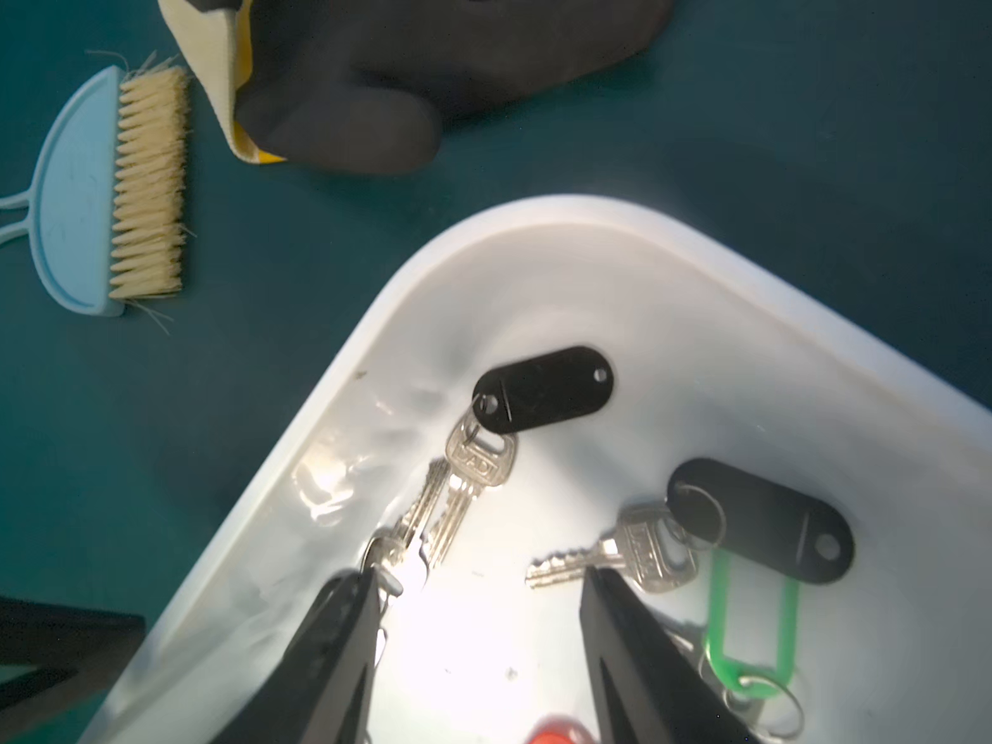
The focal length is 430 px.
Input: Sweeping right in the camera image, does the gripper travel away from or toward the black tag seen at (782, 529)?
Output: Toward.
Input: If every pixel's x were replaced by width minus x, which side would the black tag seen at (782, 529) land on, left or right?
Output: Left.
